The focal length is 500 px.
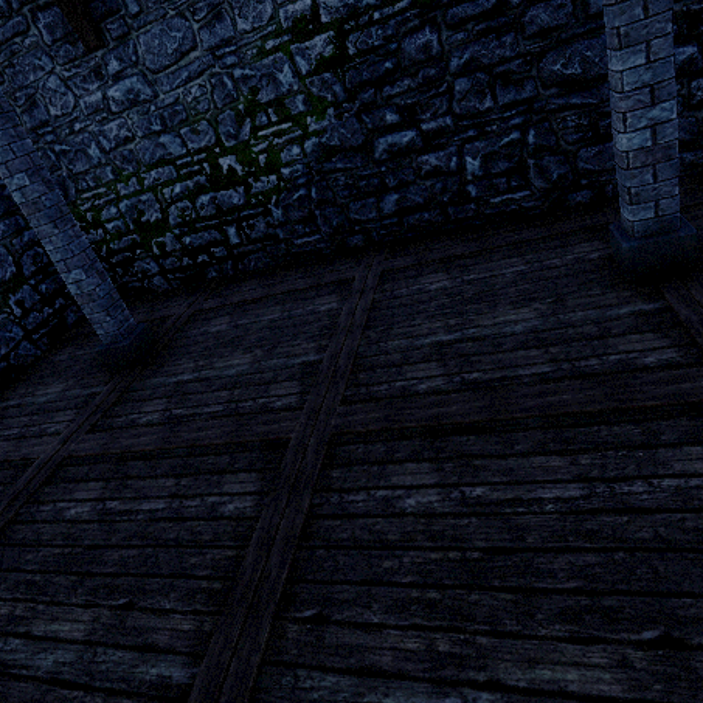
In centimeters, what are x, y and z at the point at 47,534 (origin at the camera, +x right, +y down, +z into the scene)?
(-258, 154, 412)

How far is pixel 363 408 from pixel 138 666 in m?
2.28

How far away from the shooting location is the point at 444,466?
3490 mm

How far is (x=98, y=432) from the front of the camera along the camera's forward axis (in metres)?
5.29

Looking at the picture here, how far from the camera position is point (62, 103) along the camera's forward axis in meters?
7.18

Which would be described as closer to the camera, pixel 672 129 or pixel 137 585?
pixel 137 585

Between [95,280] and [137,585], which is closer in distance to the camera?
[137,585]

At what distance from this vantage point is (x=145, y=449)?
4692mm

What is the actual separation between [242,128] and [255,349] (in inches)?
138

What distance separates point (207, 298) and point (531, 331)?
5.18 meters

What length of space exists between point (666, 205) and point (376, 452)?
314cm

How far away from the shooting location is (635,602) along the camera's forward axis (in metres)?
2.49

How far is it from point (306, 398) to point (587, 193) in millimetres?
4283

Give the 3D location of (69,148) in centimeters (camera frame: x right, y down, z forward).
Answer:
(-467, -336, 760)

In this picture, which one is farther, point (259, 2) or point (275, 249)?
point (275, 249)

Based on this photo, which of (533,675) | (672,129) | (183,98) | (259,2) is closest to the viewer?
(533,675)

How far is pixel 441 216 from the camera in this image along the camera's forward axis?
6.89 m

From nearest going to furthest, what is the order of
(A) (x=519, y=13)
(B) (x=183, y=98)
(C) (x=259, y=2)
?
1. (A) (x=519, y=13)
2. (C) (x=259, y=2)
3. (B) (x=183, y=98)

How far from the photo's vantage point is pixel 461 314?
199 inches

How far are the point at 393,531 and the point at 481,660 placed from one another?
2.79 ft

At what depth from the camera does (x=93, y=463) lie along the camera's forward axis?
4.83 meters

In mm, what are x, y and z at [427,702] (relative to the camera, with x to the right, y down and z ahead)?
(325, 1556, 2388)

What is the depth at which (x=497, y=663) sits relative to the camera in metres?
2.44
